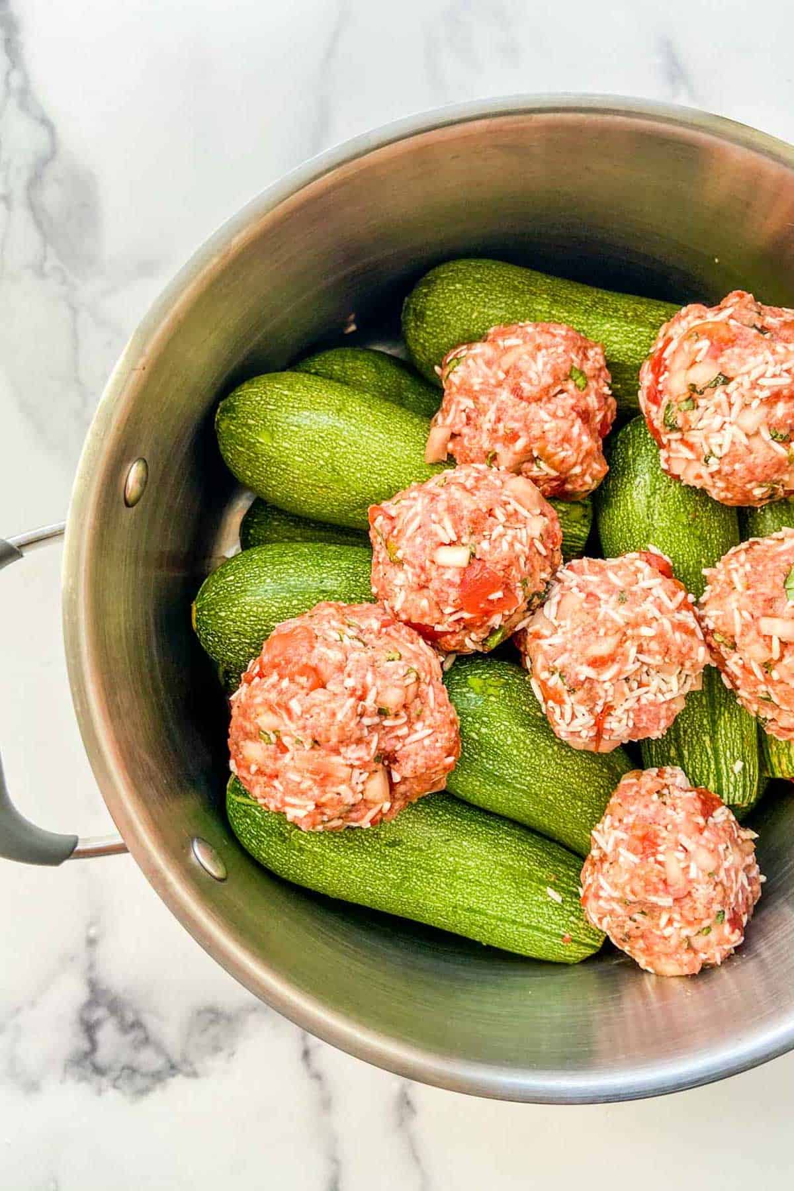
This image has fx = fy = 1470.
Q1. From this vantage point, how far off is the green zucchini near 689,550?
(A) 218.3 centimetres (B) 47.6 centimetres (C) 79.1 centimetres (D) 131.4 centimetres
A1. B

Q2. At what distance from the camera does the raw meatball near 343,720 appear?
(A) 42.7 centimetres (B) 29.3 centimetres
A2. A

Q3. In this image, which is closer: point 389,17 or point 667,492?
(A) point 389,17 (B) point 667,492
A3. B

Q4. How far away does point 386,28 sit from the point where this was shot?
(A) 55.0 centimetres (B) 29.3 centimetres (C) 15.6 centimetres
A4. A

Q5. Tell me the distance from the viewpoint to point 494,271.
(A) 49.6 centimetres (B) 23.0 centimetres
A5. A

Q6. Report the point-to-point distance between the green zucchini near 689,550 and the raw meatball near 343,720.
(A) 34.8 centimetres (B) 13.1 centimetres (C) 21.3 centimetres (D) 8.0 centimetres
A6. B

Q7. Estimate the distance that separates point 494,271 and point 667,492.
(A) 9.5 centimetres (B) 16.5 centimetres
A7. A

